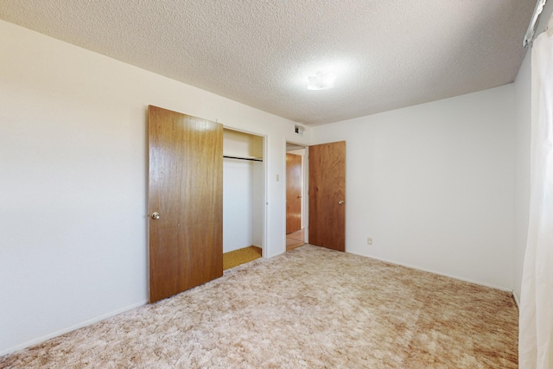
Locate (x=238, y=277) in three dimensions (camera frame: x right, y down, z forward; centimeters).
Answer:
(-49, 121, 278)

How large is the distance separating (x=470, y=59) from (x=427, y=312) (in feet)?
7.79

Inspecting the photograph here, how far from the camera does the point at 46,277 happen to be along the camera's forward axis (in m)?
1.69

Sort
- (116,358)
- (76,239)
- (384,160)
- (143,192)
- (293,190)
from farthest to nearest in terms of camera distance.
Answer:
(293,190), (384,160), (143,192), (76,239), (116,358)

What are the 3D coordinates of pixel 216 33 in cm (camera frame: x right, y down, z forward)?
(-46, -115, 164)

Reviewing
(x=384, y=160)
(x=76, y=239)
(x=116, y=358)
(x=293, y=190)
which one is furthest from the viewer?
(x=293, y=190)

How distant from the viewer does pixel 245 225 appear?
4.07m

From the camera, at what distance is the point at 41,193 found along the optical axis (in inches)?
65.7

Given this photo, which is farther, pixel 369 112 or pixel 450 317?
pixel 369 112

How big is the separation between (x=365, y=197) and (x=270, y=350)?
274cm

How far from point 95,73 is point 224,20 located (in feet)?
4.30

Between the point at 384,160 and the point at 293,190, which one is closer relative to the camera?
the point at 384,160

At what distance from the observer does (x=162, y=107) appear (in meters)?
2.31

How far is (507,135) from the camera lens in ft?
8.04

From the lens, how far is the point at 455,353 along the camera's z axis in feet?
5.09

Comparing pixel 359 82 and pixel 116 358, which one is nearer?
pixel 116 358

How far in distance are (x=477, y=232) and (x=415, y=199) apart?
755mm

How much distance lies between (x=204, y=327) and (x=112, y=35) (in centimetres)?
248

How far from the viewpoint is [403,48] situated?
71.1 inches

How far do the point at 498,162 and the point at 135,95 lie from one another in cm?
406

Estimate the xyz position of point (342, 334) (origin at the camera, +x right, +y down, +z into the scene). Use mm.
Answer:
(539, 1219, 1753)

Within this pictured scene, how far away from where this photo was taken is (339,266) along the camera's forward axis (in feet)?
10.4

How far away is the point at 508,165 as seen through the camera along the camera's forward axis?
2.46m
